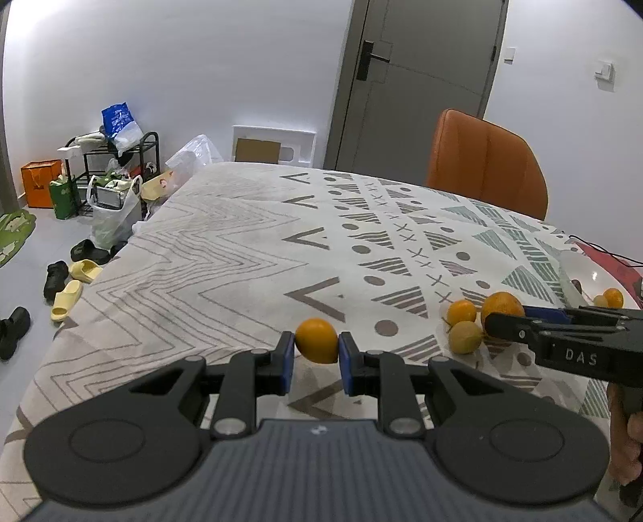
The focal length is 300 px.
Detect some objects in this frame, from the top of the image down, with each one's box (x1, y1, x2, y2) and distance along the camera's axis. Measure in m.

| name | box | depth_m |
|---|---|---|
| gray door | [337, 0, 504, 185] | 1.263 |
| blue and white bag | [102, 103, 143, 157] | 1.273 |
| brown leather chair | [427, 109, 548, 220] | 0.708 |
| black metal rack | [65, 131, 160, 216] | 1.454 |
| white plastic bag | [166, 135, 223, 196] | 1.373 |
| white plastic bag | [87, 176, 142, 250] | 1.279 |
| black shoe | [70, 239, 111, 265] | 1.215 |
| yellow slipper | [69, 259, 103, 283] | 1.136 |
| green-yellow fruit | [448, 321, 483, 354] | 0.198 |

